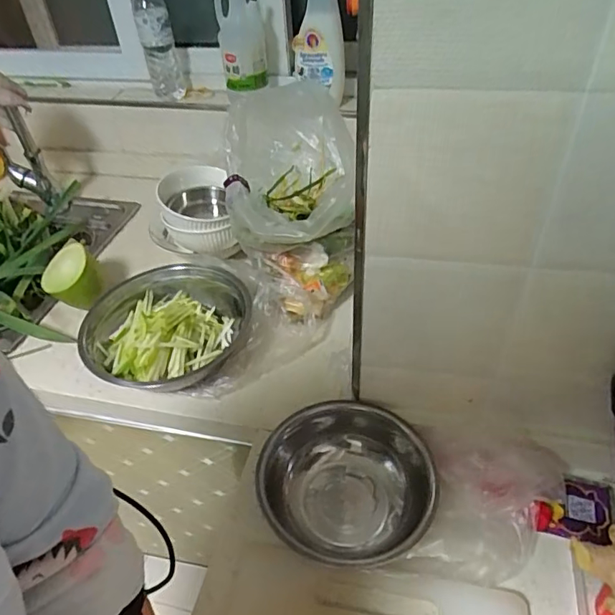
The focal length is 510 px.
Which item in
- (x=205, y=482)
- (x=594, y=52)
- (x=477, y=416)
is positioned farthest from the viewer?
(x=205, y=482)

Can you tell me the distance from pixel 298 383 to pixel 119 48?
83.3 centimetres

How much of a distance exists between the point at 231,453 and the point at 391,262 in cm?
45.1

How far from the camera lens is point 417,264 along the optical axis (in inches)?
18.26

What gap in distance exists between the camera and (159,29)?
1.000m

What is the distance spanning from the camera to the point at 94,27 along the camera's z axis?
107.4cm

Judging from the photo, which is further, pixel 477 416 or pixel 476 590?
pixel 477 416

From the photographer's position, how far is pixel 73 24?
1100 millimetres

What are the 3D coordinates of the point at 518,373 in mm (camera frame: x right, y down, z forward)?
(223, 69, 541)

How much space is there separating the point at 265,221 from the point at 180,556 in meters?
0.823

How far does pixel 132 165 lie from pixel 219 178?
1.203 feet

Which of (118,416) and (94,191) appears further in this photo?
(94,191)

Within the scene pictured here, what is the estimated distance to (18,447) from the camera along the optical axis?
10.44 inches

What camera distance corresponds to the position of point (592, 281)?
45.4cm

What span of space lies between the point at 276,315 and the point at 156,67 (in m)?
0.635

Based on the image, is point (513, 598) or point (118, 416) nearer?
point (513, 598)

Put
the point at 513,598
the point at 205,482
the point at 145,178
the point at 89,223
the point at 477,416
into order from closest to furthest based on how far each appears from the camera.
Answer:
the point at 513,598 → the point at 477,416 → the point at 205,482 → the point at 89,223 → the point at 145,178

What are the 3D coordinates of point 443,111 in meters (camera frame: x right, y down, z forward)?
(0.101, -0.146, 0.383)

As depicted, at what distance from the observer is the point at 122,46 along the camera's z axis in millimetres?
1063

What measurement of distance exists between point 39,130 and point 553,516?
4.187ft

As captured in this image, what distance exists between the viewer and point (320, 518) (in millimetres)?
570

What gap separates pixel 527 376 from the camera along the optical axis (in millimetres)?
545

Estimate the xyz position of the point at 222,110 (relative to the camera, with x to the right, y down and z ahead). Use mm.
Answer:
(-169, -393, 1021)
